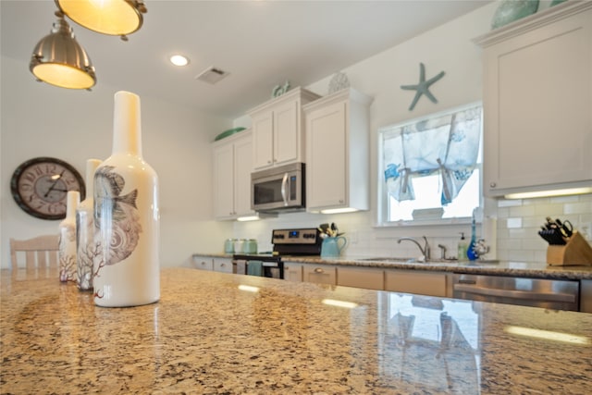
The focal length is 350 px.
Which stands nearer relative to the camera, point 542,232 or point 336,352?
point 336,352

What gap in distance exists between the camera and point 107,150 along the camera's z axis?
12.4ft

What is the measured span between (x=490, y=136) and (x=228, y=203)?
3.06 m

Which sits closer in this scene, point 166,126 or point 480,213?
point 480,213

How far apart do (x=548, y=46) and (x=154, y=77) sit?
334 centimetres

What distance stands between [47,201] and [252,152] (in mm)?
2047

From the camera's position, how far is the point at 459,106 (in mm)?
2631

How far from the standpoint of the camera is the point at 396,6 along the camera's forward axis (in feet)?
8.15

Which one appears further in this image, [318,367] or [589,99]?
[589,99]

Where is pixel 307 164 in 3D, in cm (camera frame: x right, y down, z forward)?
(11, -31, 323)

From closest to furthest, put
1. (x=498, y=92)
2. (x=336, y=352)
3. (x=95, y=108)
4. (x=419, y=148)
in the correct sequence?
(x=336, y=352) < (x=498, y=92) < (x=419, y=148) < (x=95, y=108)

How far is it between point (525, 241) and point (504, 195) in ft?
1.22

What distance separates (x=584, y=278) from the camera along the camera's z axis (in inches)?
59.6

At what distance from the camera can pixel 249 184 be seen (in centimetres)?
403

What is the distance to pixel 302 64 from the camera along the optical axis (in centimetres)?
332

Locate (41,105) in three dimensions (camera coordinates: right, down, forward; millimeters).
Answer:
(-2503, -899, 3393)

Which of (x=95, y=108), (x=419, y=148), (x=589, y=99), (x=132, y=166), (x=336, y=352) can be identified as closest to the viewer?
(x=336, y=352)

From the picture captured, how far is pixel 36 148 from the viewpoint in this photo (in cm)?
334

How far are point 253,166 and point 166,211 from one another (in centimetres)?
131

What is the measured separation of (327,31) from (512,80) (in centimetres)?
142

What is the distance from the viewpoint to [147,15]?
101 inches

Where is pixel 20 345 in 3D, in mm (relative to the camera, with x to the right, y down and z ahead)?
(-345, 185, 433)

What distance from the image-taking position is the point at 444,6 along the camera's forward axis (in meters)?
2.51
